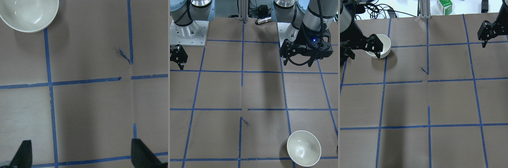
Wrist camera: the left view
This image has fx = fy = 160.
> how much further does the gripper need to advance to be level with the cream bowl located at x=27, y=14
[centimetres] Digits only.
30.6
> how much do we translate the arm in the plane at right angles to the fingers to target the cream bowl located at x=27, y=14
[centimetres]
left: 12.4 and up: 21.5
